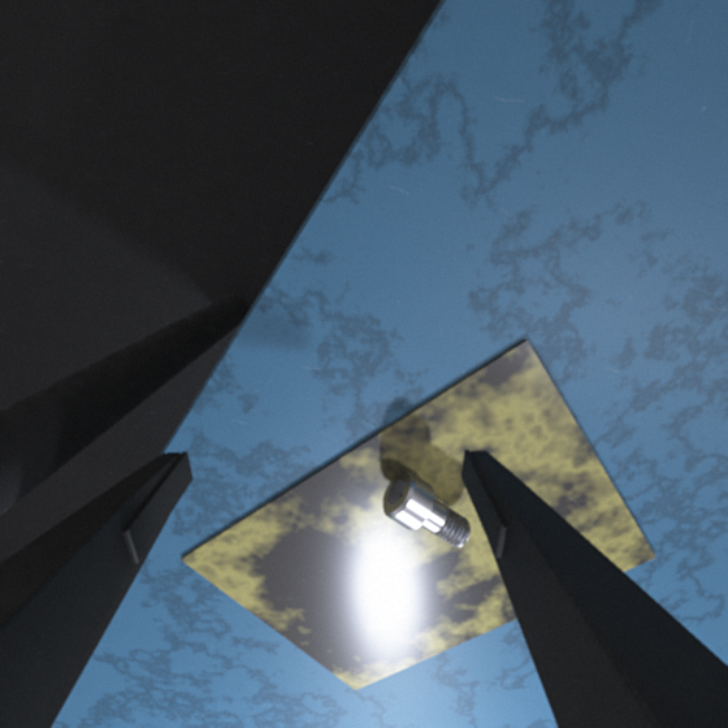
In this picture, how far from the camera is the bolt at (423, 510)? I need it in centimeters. Approximately 20.4 centimeters.
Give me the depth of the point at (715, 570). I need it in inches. Approximately 10.6 inches.
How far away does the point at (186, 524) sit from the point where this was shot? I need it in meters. Approximately 0.248 meters.
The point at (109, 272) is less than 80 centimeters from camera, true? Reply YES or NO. NO.
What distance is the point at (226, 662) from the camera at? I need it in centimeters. Approximately 31.0 centimeters.
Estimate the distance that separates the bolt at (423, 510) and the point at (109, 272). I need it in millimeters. Approximately 1168 millimeters.
